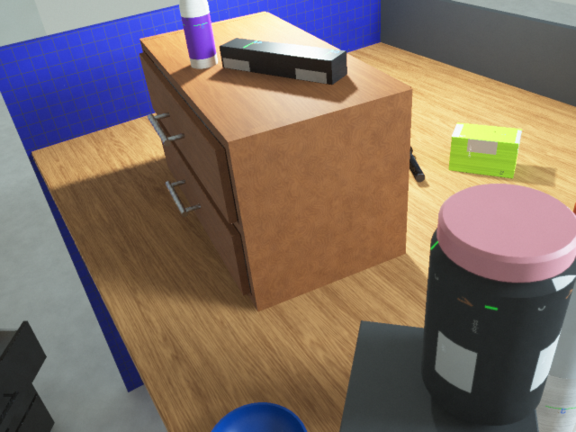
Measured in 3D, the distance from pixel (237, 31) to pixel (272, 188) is 451 mm.
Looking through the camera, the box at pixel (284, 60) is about 775 mm away.
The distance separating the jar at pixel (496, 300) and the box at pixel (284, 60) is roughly 600 mm.
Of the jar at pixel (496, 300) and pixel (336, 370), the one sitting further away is pixel (336, 370).
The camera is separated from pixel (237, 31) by 1012 mm.
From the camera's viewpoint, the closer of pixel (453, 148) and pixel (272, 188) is pixel (272, 188).
